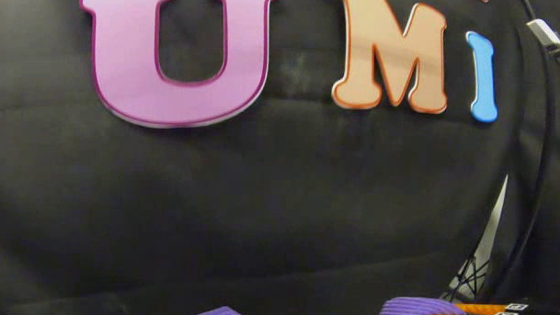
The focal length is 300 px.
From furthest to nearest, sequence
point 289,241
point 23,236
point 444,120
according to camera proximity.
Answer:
point 444,120 > point 289,241 > point 23,236

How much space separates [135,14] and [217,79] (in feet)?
0.569

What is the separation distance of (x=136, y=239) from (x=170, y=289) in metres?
0.116

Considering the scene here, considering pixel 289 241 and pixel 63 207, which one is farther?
pixel 289 241

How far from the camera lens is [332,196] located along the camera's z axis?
0.497 m

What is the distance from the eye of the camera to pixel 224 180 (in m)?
0.422

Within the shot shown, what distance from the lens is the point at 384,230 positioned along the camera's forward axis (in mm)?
557

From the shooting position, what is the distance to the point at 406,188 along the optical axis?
56.1 centimetres

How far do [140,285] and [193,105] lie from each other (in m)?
0.328

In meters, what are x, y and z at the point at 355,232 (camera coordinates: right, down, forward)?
(0.148, 0.156, 0.532)

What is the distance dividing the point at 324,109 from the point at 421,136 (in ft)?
0.788

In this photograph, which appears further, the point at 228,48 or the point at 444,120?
the point at 444,120

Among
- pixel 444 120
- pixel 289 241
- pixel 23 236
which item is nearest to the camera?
pixel 23 236

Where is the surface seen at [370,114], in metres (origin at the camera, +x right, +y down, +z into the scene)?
(0.157, -0.089, 0.493)

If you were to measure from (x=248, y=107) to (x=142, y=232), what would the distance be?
0.855 feet

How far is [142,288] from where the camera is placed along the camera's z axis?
15.15 inches

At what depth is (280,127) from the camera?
0.442 meters

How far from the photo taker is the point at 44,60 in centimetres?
30.4

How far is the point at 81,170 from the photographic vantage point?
0.338m

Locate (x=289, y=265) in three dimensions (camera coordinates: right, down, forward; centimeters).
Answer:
(2.1, 21.4, 48.6)

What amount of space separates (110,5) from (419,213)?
2.317 feet

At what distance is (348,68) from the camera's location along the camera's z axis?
450mm
